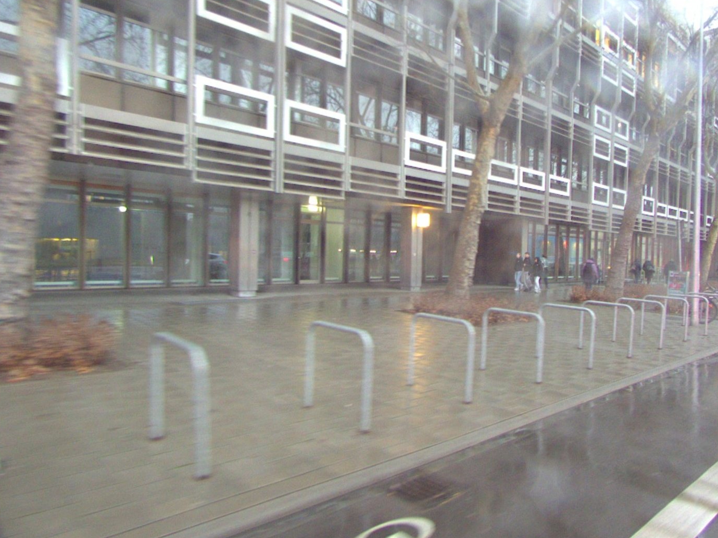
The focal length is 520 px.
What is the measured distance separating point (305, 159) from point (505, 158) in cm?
1392

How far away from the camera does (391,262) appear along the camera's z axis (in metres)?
23.0

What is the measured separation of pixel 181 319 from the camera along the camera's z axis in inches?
401

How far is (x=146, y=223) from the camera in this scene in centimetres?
2049

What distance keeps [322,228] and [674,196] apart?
108ft

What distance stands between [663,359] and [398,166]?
10.7m

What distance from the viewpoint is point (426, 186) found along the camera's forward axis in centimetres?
1982

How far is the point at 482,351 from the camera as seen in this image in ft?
27.0

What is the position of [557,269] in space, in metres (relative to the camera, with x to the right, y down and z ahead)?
(10.66, 0.04, 27.65)

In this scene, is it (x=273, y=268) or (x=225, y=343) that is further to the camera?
(x=273, y=268)

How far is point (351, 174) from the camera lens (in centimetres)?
1727

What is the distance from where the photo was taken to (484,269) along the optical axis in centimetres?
2639

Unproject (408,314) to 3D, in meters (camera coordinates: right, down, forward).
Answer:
(1.19, 1.04, 12.32)

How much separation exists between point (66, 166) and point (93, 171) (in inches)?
31.7

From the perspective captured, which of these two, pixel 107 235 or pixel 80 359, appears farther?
pixel 107 235

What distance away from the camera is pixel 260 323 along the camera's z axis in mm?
10152

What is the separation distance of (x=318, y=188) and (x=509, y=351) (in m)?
9.54

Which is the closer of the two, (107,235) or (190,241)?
(190,241)

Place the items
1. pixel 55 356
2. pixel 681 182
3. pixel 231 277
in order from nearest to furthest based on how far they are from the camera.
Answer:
pixel 55 356
pixel 231 277
pixel 681 182

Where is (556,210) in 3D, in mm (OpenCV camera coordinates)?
(9397, -2654, 24557)

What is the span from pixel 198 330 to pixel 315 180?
8.15m

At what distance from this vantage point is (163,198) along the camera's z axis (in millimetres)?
16539

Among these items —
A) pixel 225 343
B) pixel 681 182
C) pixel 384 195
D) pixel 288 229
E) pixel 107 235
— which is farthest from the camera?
pixel 681 182
